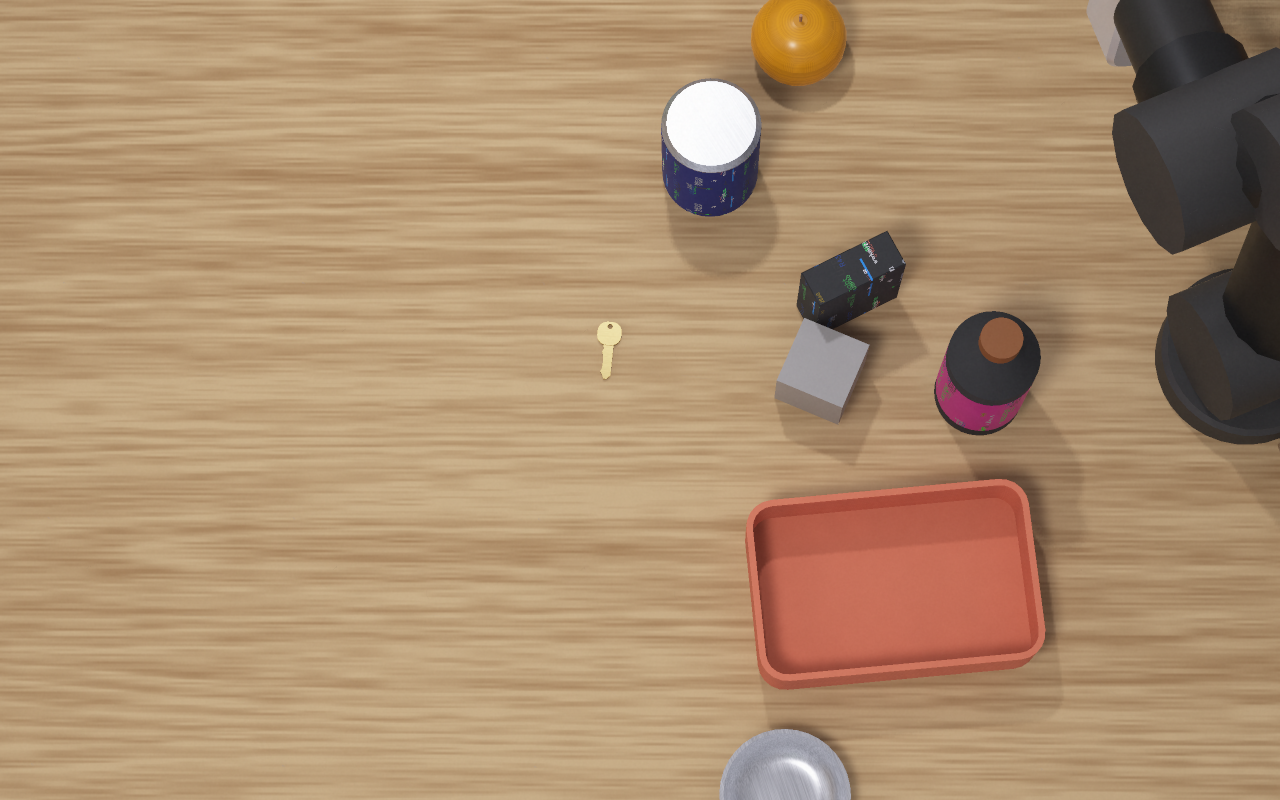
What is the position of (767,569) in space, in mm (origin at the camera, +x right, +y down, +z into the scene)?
(95, 126, 1911)

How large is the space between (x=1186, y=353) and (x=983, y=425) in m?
0.157

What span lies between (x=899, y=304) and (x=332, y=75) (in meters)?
0.481

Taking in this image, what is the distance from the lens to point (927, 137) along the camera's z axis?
199.7 cm

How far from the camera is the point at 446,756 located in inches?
74.16

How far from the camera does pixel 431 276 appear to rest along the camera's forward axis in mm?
1976

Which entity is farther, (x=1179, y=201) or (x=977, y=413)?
(x=977, y=413)

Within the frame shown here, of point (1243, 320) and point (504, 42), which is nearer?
point (1243, 320)

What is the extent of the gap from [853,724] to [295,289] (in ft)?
1.772

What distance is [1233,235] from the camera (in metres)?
1.973

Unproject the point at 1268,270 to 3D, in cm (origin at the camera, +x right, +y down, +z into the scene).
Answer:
(41.6, -8.6, 169.5)

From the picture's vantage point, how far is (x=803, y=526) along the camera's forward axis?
191.9cm

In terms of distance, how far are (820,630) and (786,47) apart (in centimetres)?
44.3

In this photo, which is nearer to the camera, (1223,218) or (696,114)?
(1223,218)

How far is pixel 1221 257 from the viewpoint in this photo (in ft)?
6.458

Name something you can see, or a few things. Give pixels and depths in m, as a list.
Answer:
- can [710, 147]: 1.882 m
- key [608, 343]: 1.957 m

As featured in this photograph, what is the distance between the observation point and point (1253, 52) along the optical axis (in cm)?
201.0

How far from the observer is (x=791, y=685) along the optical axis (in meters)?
1.871
